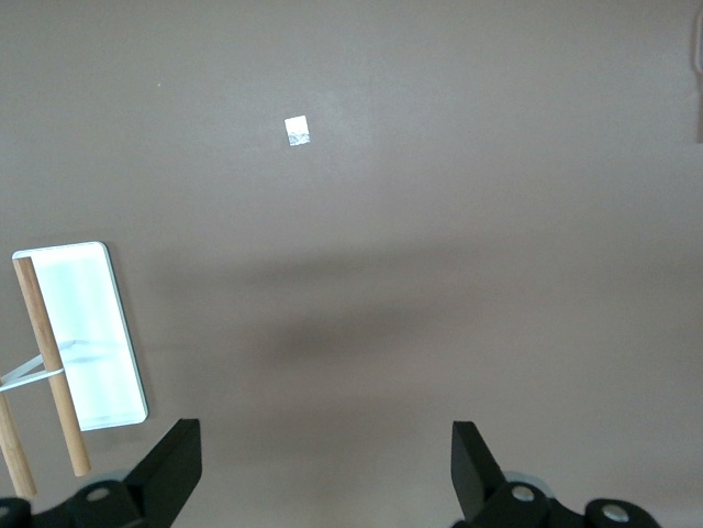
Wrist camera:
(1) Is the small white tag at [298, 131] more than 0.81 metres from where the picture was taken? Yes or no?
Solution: No.
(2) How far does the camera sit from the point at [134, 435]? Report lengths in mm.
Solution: 563 millimetres.
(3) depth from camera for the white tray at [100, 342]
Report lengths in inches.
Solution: 20.9 inches.
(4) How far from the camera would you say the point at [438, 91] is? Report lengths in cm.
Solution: 49.9 centimetres.
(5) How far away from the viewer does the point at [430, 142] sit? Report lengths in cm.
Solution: 51.1 centimetres.
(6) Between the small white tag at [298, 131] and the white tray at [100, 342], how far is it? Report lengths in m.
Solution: 0.360 metres.
